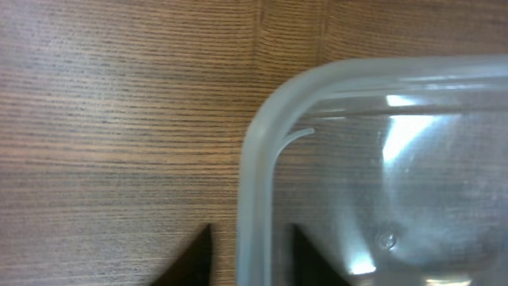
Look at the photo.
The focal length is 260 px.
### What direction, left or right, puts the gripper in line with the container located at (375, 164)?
right

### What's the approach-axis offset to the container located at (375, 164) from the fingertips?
2.5 in

